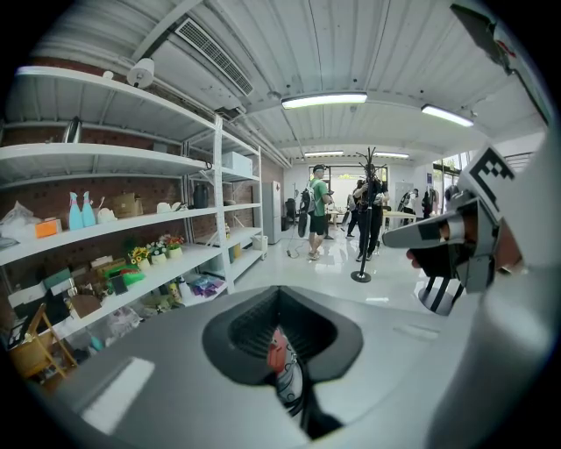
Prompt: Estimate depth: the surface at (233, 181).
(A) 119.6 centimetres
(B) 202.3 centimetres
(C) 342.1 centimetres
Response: B

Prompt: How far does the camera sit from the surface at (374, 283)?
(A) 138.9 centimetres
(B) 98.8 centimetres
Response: A

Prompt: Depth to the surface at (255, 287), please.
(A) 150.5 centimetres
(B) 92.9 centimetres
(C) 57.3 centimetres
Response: A

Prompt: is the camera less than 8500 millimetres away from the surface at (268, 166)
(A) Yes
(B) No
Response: A

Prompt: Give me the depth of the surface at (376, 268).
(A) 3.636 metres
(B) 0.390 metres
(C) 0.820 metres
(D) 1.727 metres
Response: D

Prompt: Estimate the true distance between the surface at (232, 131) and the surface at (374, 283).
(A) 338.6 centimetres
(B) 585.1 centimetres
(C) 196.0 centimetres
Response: A

